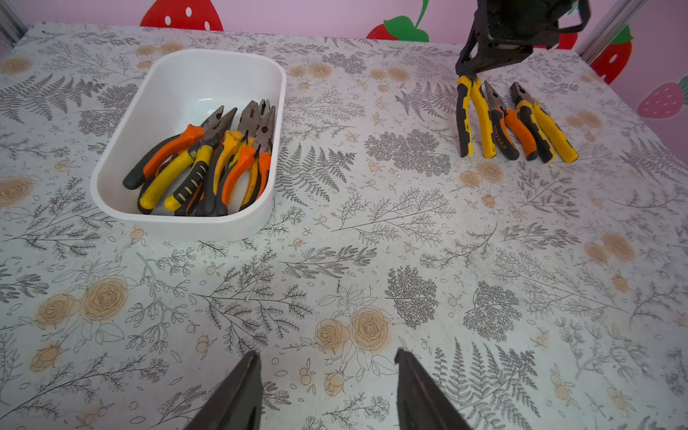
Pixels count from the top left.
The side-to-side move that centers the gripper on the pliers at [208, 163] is 13.9 centimetres left.
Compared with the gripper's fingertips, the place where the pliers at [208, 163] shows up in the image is higher.
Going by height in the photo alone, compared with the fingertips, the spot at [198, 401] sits lower.
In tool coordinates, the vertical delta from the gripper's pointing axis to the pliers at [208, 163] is 2.4 centimetres up.
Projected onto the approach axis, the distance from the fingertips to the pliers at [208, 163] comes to 20.1 centimetres.
